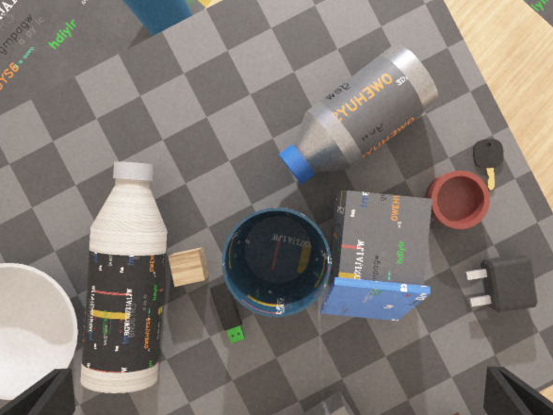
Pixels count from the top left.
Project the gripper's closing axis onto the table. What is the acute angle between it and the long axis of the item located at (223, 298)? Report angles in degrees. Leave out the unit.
71
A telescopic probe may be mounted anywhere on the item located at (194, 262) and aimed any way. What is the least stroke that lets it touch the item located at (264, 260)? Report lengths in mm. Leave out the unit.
28
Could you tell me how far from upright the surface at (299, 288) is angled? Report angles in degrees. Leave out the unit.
7
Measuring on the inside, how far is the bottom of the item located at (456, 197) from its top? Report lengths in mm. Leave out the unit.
19
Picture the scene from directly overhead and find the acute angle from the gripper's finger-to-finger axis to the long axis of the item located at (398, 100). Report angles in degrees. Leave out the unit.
37
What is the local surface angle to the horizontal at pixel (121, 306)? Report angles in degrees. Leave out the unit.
12
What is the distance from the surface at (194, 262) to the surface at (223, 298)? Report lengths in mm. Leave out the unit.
42
